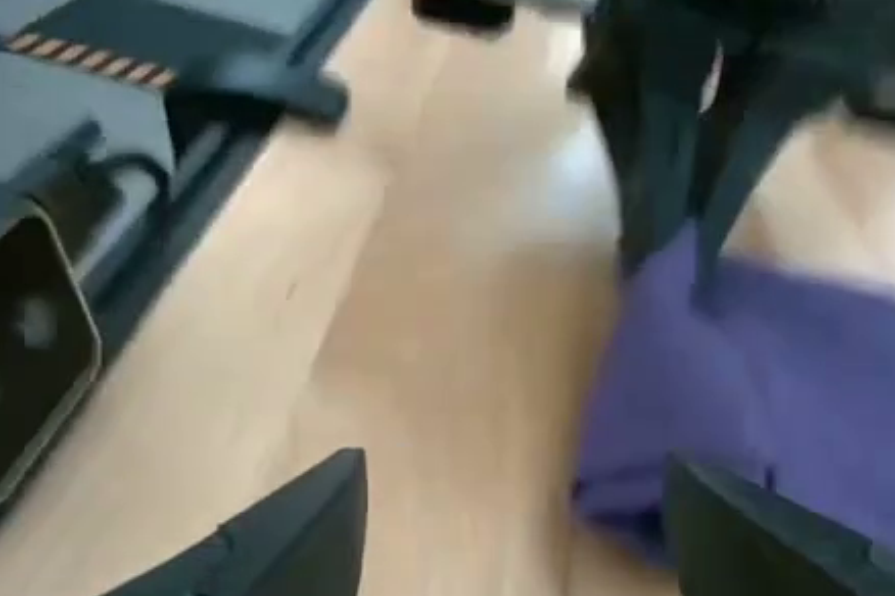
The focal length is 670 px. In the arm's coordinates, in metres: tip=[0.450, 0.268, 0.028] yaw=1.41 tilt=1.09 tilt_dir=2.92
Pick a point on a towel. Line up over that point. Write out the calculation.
Towel: at (838, 431)
Where the gripper would land: (482, 570)
Error right in the image ~ 0.103 m
Error up in the image ~ 0.048 m
Image right, in the arm's axes = (cos(yaw), sin(yaw)) = (cos(1.41), sin(1.41)) = (0.160, 0.987)
Image up, in the arm's axes = (-sin(yaw), cos(yaw)) = (-0.987, 0.160)
Move = error right * image right + error up * image up = 0.103 * (0.160, 0.987) + 0.048 * (-0.987, 0.160) = (-0.031, 0.109) m
Goal = tip + move = (0.450, 0.268) + (-0.031, 0.109) = (0.419, 0.377) m
Length of the move = sqrt((-0.031)**2 + 0.109**2) = 0.113 m
Lined up before moving (within 0.02 m)? 0.113 >= 0.02, so no
